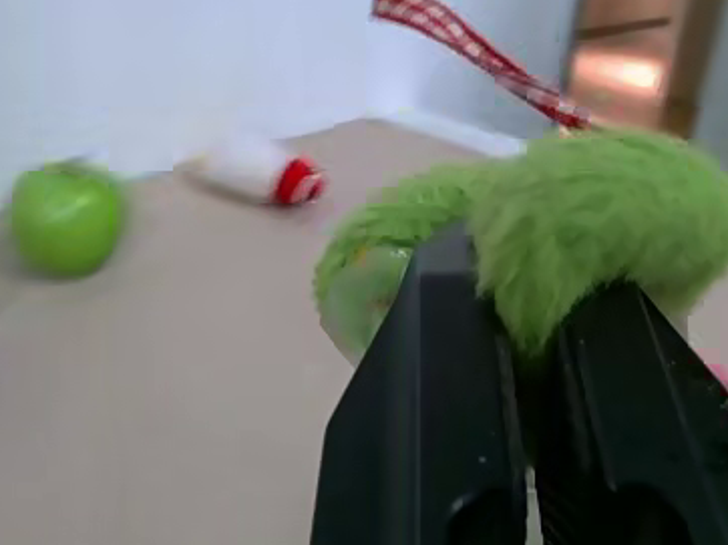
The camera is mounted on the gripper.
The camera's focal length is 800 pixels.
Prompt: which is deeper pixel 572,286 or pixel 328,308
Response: pixel 328,308

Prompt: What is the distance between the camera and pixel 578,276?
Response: 7.1 cm

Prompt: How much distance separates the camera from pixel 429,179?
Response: 11.1 cm

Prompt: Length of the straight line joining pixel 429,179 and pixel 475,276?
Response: 4.2 cm

